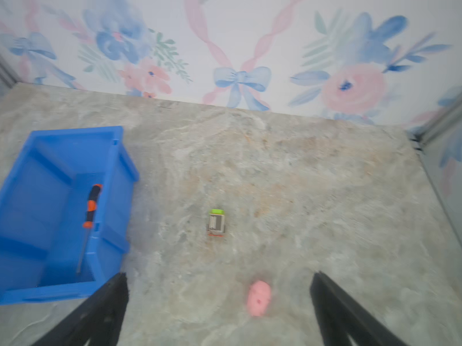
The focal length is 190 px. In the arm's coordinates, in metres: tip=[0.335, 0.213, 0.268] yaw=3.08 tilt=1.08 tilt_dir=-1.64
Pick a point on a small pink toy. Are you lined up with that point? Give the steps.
Small pink toy: pixel (260, 290)
Spot straight below the gripper: (219, 305)
Error right in the picture ≈ 0.061 m
Error up in the picture ≈ 0.016 m
Picture right, in the arm's axes = (cos(yaw), sin(yaw)) = (cos(3.08), sin(3.08)) = (-0.998, 0.062)
Picture up, in the arm's axes = (-sin(yaw), cos(yaw)) = (-0.062, -0.998)
Move = error right × picture right + error up × picture up = 0.061 × (-0.998, 0.062) + 0.016 × (-0.062, -0.998) = (-0.062, -0.012) m
Goal = tip + move = (0.335, 0.213) + (-0.062, -0.012) = (0.273, 0.201) m
Length of the move = √((-0.062)² + (-0.012)²) = 0.063 m
Lined up (within 0.02 m)? 0.063 ≥ 0.02, so no
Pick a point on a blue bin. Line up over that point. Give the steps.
Blue bin: pixel (20, 261)
Spot straight below the gripper: (219, 305)
Error right in the picture ≈ -0.297 m
Error up in the picture ≈ 0.053 m
Picture right, in the arm's axes = (cos(yaw), sin(yaw)) = (cos(3.08), sin(3.08)) = (-0.998, 0.062)
Picture up, in the arm's axes = (-sin(yaw), cos(yaw)) = (-0.062, -0.998)
Move = error right × picture right + error up × picture up = -0.297 × (-0.998, 0.062) + 0.053 × (-0.062, -0.998) = (0.293, -0.071) m
Goal = tip + move = (0.335, 0.213) + (0.293, -0.071) = (0.628, 0.142) m
Length of the move = √(0.293² + (-0.071)²) = 0.301 m
Already lined up (within 0.02 m)? 0.301 ≥ 0.02, so no
